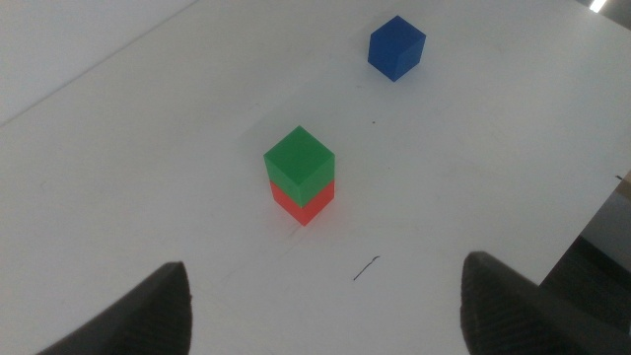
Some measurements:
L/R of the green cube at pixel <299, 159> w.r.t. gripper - Left.
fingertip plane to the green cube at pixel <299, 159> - 31 centimetres.
